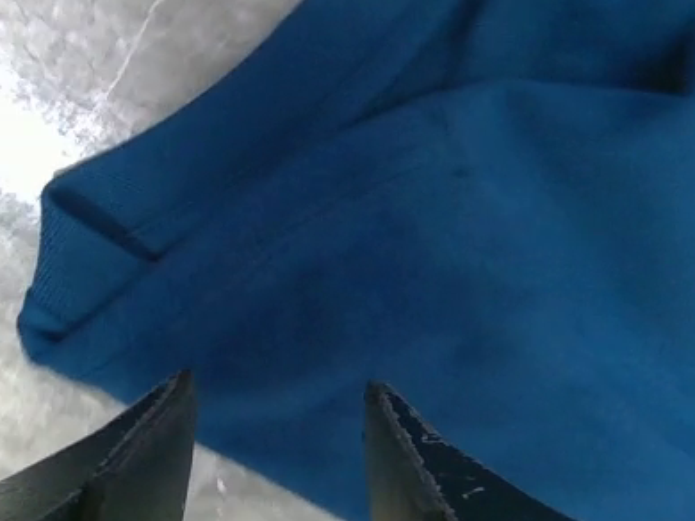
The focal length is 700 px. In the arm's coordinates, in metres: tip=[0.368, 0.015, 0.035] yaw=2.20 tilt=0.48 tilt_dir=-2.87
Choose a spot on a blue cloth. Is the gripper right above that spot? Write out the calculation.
Blue cloth: at (540, 177)
Where the gripper would land: (265, 347)
Error right in the picture ≈ 0.062 m
Error up in the picture ≈ 0.040 m
Picture right, in the arm's axes = (cos(yaw), sin(yaw)) = (cos(2.20), sin(2.20)) = (-0.589, 0.808)
Picture up, in the arm's axes = (-sin(yaw), cos(yaw)) = (-0.808, -0.589)
Move = error right × picture right + error up × picture up = 0.062 × (-0.589, 0.808) + 0.040 × (-0.808, -0.589) = (-0.069, 0.027) m
Goal = tip + move = (0.368, 0.015) + (-0.069, 0.027) = (0.299, 0.042) m
Length of the move = √((-0.069)² + 0.027²) = 0.074 m
Lined up (within 0.02 m)? 0.074 ≥ 0.02, so no
